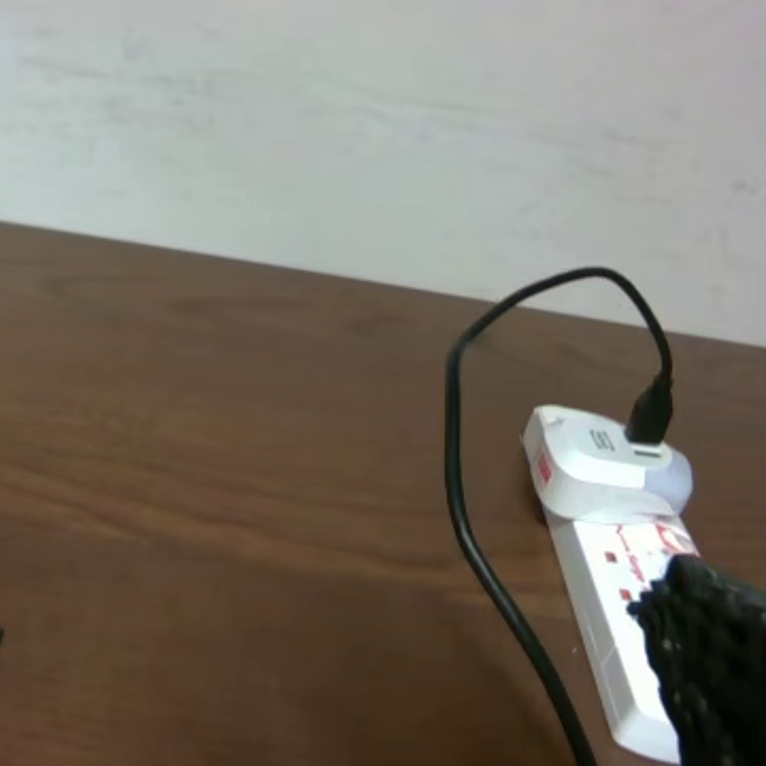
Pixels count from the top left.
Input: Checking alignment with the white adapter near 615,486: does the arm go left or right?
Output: right
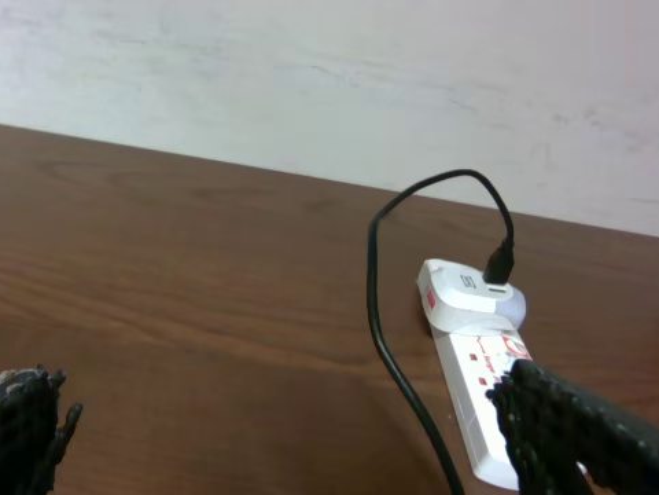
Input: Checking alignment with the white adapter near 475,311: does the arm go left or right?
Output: right
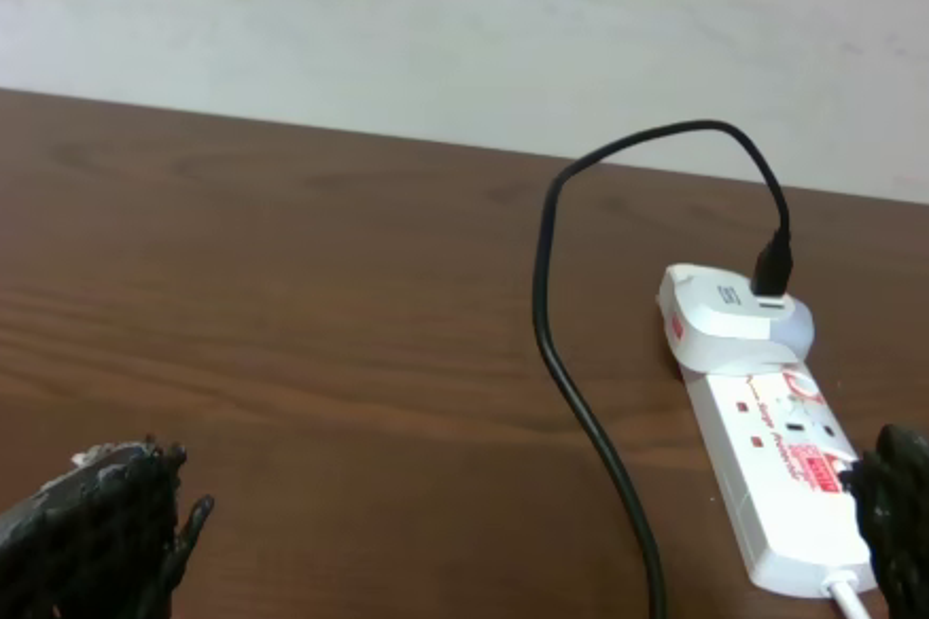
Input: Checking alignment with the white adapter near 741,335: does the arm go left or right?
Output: right
